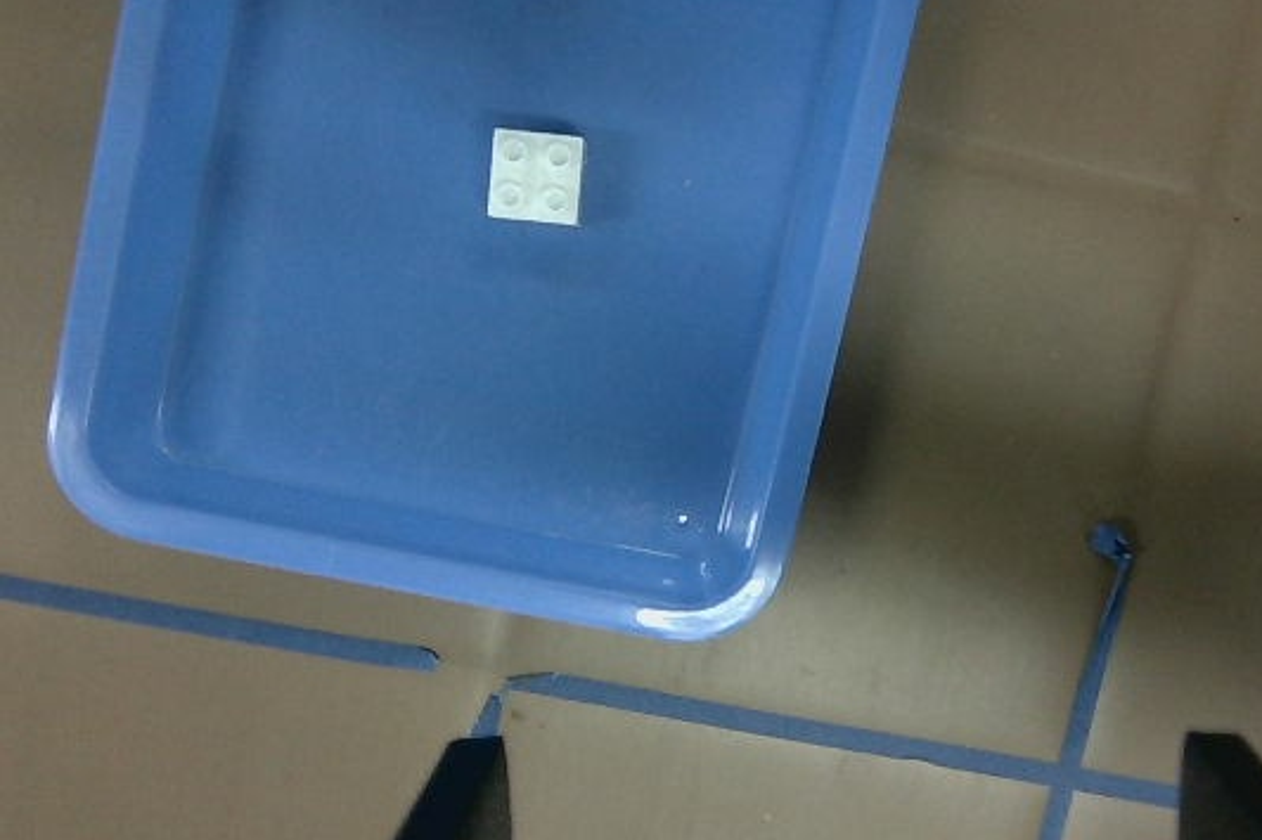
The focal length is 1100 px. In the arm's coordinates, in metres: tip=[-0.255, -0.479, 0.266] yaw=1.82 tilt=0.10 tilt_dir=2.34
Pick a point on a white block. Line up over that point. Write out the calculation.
White block: at (538, 166)
Where the gripper would land: (742, 459)
Offset right in the picture ≈ -0.073 m
Offset up in the picture ≈ 0.111 m
Picture right, in the arm's axes = (cos(yaw), sin(yaw)) = (cos(1.82), sin(1.82)) = (-0.247, 0.969)
Picture up, in the arm's axes = (-sin(yaw), cos(yaw)) = (-0.969, -0.247)
Move = offset right · picture right + offset up · picture up = -0.073 · (-0.247, 0.969) + 0.111 · (-0.969, -0.247) = (-0.090, -0.098) m
New position = tip + move = (-0.255, -0.479) + (-0.090, -0.098) = (-0.345, -0.577) m
Distance to move = √((-0.090)² + (-0.098)²) = 0.133 m
Lined up before moving (within 0.02 m)? 0.133 ≥ 0.02, so no
